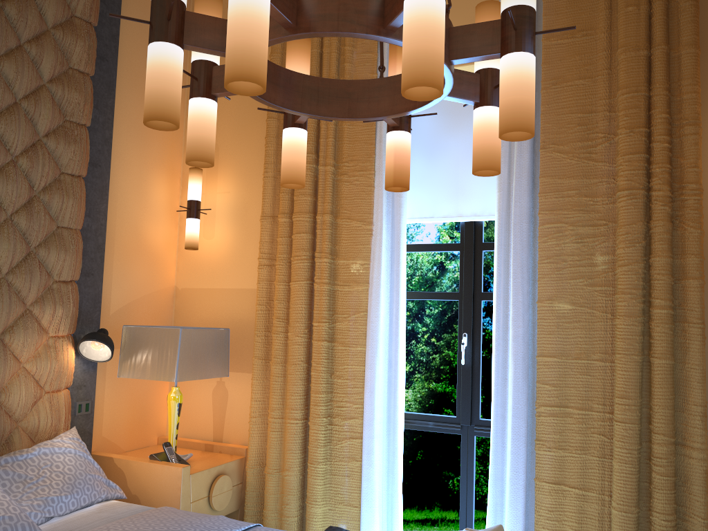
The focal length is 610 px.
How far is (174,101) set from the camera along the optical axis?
1513 mm

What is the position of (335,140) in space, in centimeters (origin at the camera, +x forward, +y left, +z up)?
(367, 11, 83)

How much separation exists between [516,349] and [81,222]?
8.06ft

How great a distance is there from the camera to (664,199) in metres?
2.89

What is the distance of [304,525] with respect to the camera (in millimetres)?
3574

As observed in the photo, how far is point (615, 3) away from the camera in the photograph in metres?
3.12

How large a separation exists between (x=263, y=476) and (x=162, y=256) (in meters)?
1.60

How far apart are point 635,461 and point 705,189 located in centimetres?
137

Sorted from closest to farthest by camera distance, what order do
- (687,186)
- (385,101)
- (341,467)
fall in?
(385,101) < (687,186) < (341,467)

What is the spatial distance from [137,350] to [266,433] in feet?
2.97

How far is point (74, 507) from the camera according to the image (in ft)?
9.47

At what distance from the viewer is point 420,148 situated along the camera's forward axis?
3.86m

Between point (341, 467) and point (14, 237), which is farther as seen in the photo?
point (341, 467)

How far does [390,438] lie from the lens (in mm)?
3466

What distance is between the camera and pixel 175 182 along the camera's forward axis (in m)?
4.25

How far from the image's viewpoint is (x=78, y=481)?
9.72 ft

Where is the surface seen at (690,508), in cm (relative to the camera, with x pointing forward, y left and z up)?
(278, -153, -104)

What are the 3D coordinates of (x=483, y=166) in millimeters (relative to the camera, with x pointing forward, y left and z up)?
(1846, -390, 335)

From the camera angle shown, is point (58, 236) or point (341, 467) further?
point (341, 467)

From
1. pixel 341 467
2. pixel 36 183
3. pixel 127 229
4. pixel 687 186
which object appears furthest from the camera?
pixel 127 229

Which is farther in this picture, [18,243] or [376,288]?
[376,288]

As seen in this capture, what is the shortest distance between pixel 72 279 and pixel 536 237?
253cm

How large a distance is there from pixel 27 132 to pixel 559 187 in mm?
2706
